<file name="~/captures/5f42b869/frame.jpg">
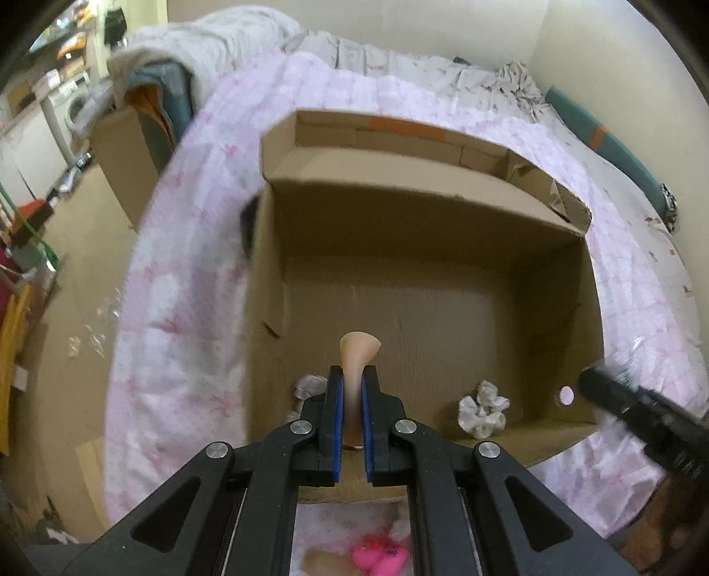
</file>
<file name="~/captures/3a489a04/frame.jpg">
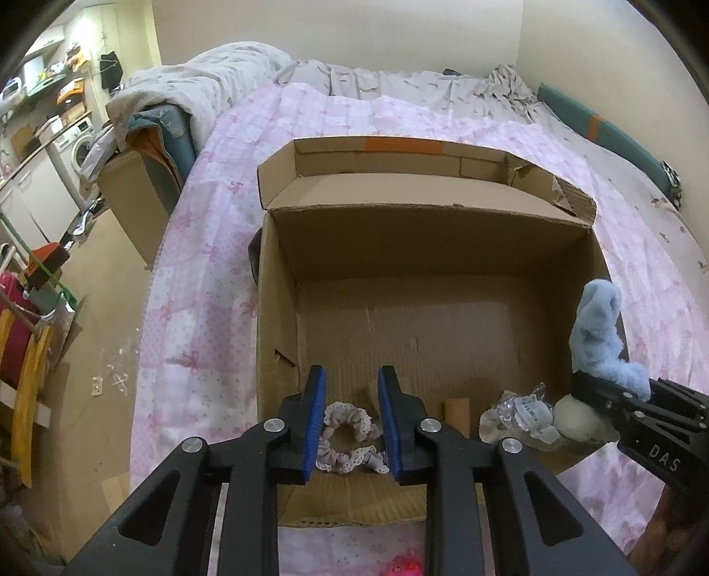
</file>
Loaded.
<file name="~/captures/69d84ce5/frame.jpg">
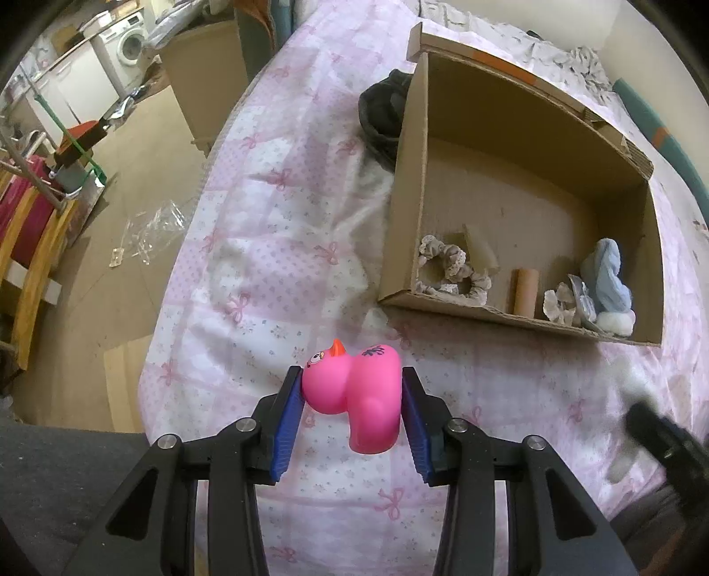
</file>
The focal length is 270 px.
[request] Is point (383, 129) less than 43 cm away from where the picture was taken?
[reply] Yes
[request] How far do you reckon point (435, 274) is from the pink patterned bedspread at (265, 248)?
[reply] Point (435, 274) and the pink patterned bedspread at (265, 248) are 13.8 cm apart.
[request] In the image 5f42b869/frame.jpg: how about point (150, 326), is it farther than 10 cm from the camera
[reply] Yes
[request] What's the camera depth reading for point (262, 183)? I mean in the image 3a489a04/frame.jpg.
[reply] Measured from the camera, point (262, 183) is 15.8 cm away.
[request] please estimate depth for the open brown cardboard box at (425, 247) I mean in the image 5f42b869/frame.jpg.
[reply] The camera depth at the open brown cardboard box at (425, 247) is 23.7 cm.
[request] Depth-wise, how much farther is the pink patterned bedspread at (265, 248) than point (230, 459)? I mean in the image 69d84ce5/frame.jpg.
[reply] The camera's distance to the pink patterned bedspread at (265, 248) is greater than its distance to point (230, 459) by 14.7 cm.
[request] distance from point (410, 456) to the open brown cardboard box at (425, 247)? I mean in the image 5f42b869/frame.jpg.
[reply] The vector from point (410, 456) to the open brown cardboard box at (425, 247) has a length of 19.7 cm.
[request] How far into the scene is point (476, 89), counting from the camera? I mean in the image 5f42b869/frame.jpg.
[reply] The distance between the camera and point (476, 89) comes out to 81.0 cm.
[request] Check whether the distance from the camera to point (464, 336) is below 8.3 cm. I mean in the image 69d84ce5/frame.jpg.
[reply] No
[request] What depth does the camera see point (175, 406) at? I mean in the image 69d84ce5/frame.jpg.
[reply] The depth of point (175, 406) is 17.0 cm.
